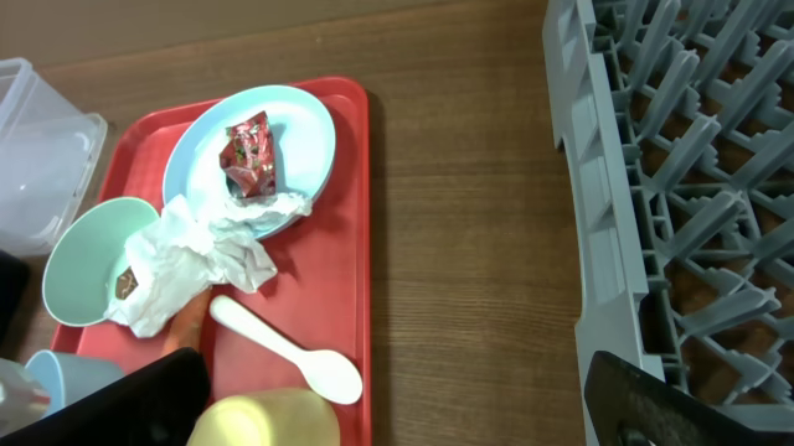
> relative position of the white spoon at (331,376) wrt fingertips in gripper coords
A rough figure will do. Write numbers in words.
left: five centimetres, then down: fifteen centimetres, then forward: fifteen centimetres
> Find the offset of the yellow cup from the fingertip point, expressed in the gripper frame. A rough figure will do. Write numbers in words.
left: seven centimetres, then down: thirteen centimetres, then forward: nine centimetres
> Forward distance along the tool axis, fingertips to the pale blue plate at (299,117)? A rough figure will do. Write numbers in words.
thirty-five centimetres
> Are the gripper fingertips closer than 80 centimetres to the pale green bowl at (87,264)? True or false?
true
